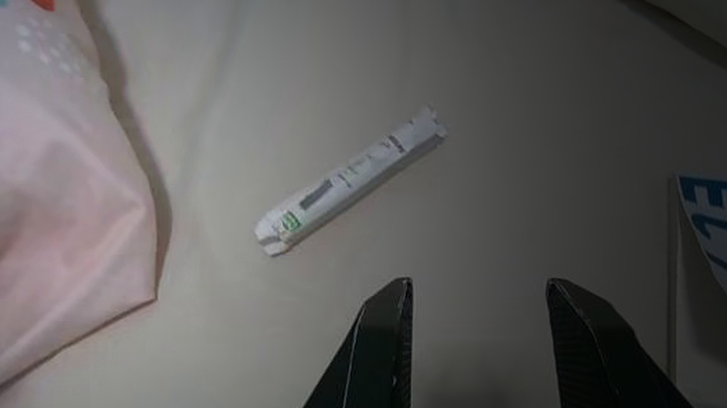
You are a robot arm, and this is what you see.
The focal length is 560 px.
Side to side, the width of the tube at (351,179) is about 2.5 cm.
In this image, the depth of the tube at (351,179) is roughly 37.0 cm.
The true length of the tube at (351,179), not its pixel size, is 14.7 cm.
